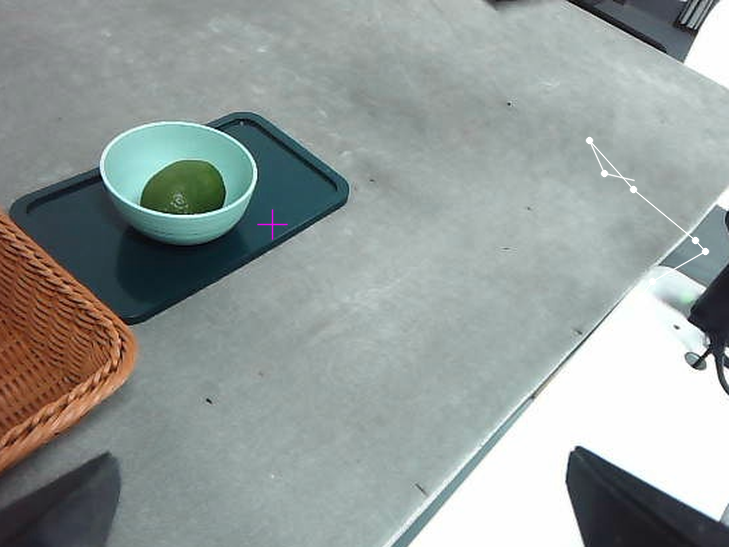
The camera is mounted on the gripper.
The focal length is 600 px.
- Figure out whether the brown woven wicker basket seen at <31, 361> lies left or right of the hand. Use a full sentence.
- To line up with the brown woven wicker basket seen at <31, 361>, the gripper must shift left.
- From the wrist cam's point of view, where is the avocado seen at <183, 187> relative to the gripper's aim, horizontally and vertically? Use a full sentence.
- The horizontal and vertical correction to target the avocado seen at <183, 187> is 13.3 centimetres to the left and 0.1 centimetres up.
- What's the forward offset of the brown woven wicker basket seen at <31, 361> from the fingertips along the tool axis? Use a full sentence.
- Moving straight along its axis, the tool tip reaches the level of the brown woven wicker basket seen at <31, 361> after 26.8 centimetres.
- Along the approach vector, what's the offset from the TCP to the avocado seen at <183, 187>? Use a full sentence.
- The fingertips would come level with the avocado seen at <183, 187> after a forward move of 39.2 centimetres.
